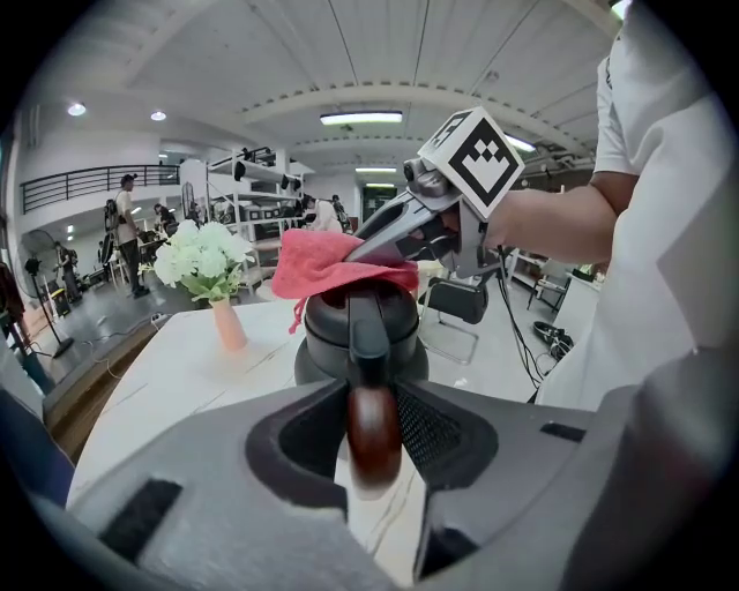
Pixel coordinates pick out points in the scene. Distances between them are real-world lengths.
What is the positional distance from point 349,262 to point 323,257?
0.027 meters

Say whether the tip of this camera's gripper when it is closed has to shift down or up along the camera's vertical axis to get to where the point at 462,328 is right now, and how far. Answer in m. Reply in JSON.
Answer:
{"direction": "down", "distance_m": 0.328}

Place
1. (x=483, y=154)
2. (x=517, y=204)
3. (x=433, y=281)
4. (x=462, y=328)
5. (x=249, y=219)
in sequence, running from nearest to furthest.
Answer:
(x=483, y=154), (x=517, y=204), (x=433, y=281), (x=462, y=328), (x=249, y=219)

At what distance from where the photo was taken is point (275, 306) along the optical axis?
1.796ft

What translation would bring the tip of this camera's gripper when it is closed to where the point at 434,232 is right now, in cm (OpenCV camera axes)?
(5.2, -11.0, 3.9)

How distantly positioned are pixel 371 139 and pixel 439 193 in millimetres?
4636

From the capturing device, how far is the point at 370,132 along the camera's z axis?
290.3 centimetres

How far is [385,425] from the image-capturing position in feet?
0.260

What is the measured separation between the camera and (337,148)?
3632 millimetres

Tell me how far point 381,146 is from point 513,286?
440.6 centimetres

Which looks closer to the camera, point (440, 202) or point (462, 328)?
point (440, 202)

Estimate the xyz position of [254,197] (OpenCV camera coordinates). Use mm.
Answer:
(-1797, -1508, 2242)

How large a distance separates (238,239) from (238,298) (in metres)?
2.399

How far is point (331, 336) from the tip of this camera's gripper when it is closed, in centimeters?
4.2

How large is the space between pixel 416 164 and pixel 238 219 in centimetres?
254.8

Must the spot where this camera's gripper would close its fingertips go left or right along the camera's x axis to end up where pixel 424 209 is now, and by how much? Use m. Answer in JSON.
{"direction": "right", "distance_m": 0.040}

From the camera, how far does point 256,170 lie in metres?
2.010

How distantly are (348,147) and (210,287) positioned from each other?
195.45 inches

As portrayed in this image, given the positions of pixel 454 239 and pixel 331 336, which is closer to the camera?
pixel 331 336

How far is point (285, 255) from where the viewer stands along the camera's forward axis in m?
0.167

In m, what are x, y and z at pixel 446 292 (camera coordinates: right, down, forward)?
(0.566, -0.007, 1.212)

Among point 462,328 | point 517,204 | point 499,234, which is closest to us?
point 517,204

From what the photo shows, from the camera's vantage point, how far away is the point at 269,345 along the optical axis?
1.236 feet

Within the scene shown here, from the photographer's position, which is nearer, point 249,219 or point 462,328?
point 462,328

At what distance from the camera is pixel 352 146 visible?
11.629ft

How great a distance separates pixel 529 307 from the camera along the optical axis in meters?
2.129

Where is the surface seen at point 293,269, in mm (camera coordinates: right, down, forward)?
(-79, -25, 175)
